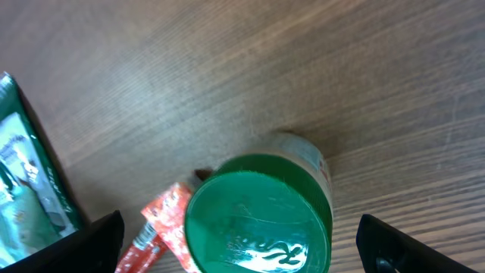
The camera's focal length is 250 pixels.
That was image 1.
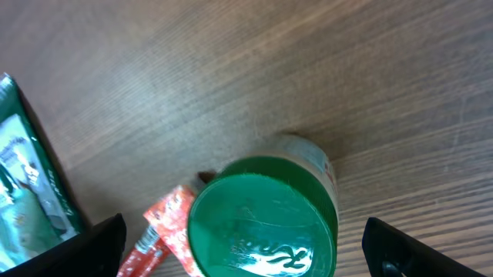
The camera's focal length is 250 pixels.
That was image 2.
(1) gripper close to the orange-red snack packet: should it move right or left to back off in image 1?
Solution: Right
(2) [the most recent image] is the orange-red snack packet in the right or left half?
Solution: Left
